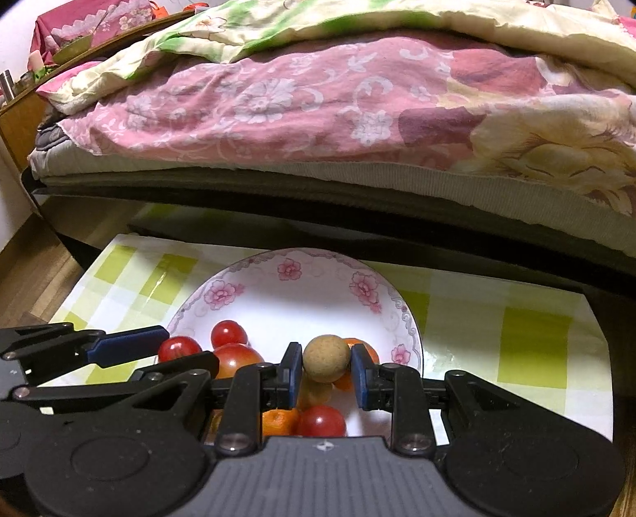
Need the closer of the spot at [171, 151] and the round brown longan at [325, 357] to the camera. the round brown longan at [325, 357]
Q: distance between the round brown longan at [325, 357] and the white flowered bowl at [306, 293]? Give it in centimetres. I get 10.2 cm.
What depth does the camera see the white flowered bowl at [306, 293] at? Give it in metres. Somewhere near 0.229 m.
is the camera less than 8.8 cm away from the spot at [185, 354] No
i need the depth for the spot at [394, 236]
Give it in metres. Approximately 0.202 m.
